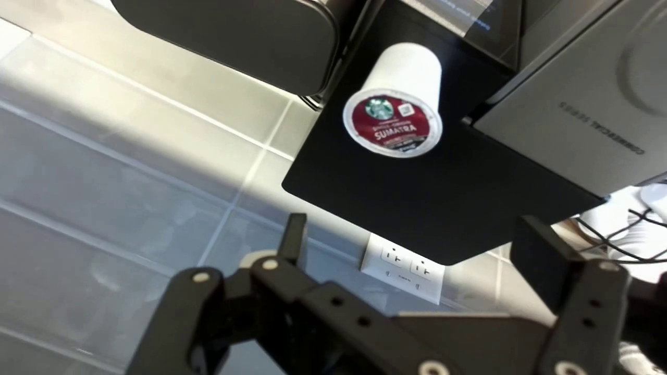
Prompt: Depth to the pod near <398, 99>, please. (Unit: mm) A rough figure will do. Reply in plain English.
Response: Roughly 183 millimeters from the viewpoint.

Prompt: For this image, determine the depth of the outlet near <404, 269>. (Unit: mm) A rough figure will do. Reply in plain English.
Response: 531 millimeters.

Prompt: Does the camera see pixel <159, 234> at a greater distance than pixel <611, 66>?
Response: yes

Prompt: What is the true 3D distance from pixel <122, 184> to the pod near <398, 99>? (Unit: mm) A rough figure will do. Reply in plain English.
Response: roughly 389 millimeters

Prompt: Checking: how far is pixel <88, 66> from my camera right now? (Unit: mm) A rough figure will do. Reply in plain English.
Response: 504 millimeters, roughly.

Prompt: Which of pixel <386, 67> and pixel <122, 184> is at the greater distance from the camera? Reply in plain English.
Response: pixel <122, 184>

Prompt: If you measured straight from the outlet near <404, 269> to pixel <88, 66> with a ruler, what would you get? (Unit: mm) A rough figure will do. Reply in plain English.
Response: About 502 millimeters.

